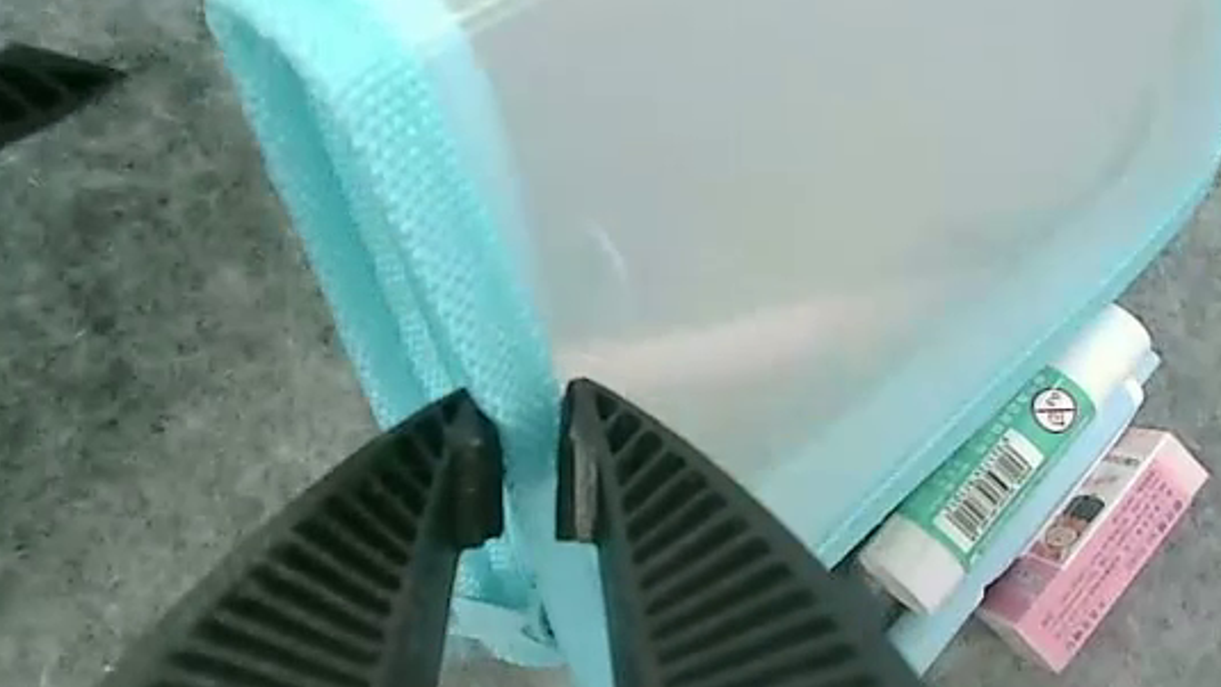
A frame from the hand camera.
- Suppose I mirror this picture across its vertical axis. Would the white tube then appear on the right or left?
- left
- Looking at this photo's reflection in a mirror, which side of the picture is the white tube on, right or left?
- left
